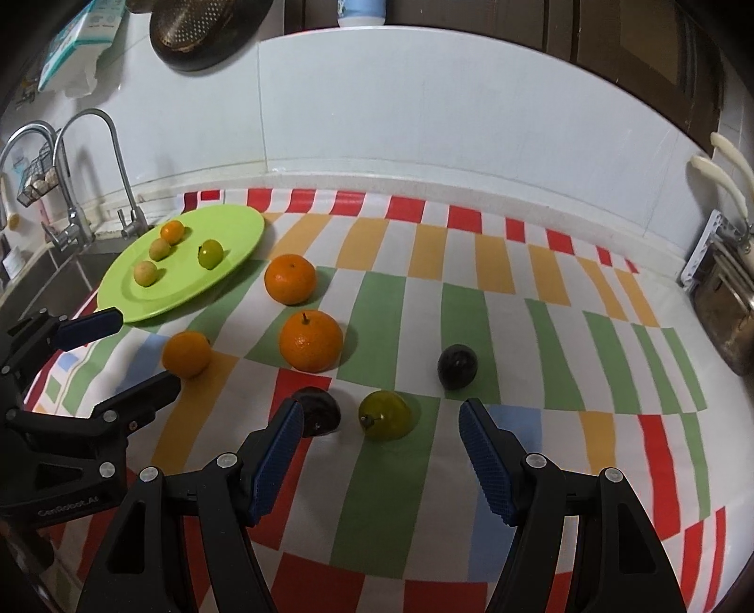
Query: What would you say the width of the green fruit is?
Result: about 27 millimeters
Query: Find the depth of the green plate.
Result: about 284 millimeters
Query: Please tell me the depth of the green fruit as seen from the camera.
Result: about 141 millimeters
